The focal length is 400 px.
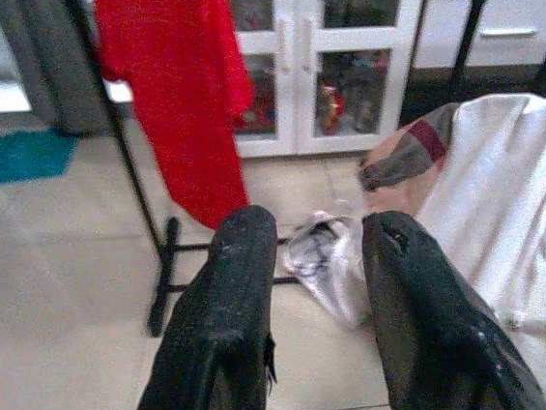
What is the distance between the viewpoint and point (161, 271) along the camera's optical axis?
968mm

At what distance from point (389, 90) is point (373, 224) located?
1.19 meters

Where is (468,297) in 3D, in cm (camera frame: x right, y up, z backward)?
(3.2, -1.5, -6.3)

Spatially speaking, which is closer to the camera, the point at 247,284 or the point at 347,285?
the point at 247,284

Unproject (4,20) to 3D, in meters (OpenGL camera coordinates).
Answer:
(-0.798, 0.548, -1.187)

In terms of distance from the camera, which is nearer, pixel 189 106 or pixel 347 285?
pixel 189 106

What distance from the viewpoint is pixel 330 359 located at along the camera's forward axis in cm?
83.9

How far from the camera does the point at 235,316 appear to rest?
0.06 m

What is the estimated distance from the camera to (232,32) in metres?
0.53

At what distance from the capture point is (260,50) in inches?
41.75

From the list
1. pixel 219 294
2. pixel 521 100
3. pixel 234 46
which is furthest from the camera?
pixel 234 46

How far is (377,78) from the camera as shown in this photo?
1.18m

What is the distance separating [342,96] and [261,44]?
31.4 centimetres

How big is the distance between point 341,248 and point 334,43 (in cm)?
56.1

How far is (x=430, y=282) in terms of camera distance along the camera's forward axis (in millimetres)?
66

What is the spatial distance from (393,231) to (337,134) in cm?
126.0

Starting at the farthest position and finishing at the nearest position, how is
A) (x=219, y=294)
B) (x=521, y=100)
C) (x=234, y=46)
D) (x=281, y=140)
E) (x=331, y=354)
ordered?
(x=281, y=140) → (x=331, y=354) → (x=234, y=46) → (x=521, y=100) → (x=219, y=294)

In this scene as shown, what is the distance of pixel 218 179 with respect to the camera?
0.74 meters

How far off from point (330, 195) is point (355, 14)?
51.9cm

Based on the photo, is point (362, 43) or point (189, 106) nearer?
point (189, 106)

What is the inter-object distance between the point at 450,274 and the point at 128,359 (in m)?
0.91

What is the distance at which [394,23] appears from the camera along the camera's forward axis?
1053mm

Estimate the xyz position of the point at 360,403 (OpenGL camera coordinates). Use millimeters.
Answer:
(175, -396, -783)
